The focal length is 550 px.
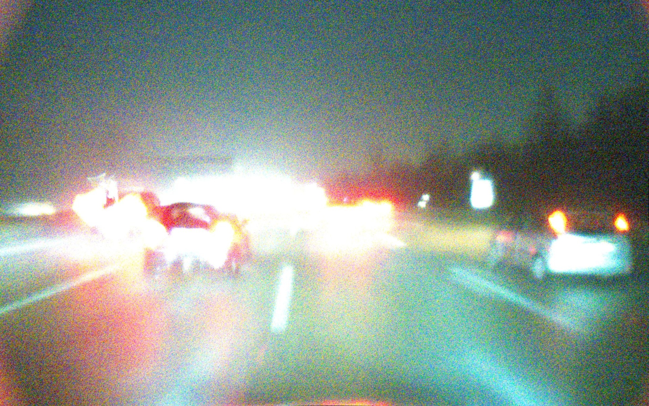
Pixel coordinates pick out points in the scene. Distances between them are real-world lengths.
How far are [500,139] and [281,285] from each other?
4154 cm

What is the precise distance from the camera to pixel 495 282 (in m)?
10.1

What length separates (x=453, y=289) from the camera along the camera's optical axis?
9.40m

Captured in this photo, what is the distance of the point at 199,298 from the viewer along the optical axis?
8.43m

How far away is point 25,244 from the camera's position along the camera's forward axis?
16.7m

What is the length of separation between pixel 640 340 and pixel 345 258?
832 centimetres

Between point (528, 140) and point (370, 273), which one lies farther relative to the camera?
point (528, 140)

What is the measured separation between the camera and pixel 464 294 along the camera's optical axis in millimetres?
8966

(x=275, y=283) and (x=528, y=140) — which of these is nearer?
(x=275, y=283)

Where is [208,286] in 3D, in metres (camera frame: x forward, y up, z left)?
(9.28, -1.41, 2.07)

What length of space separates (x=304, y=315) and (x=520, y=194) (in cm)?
4356

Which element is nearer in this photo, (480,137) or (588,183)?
(588,183)

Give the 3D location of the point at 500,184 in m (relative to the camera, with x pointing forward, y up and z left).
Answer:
(47.87, 1.23, -14.93)

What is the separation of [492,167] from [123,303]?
43.5m

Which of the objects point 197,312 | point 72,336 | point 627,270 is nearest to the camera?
point 72,336

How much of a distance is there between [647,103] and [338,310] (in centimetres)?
3444

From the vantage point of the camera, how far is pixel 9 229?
16.7m

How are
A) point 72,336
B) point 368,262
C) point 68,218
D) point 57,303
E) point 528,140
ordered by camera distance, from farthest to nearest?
point 528,140 > point 68,218 > point 368,262 > point 57,303 > point 72,336

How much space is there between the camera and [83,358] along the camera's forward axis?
5279 mm

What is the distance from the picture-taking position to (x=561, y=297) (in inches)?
344

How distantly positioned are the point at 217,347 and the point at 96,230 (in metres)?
10.6

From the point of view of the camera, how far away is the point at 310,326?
669 centimetres

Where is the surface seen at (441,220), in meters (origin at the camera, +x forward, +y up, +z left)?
(48.79, -1.75, -10.00)
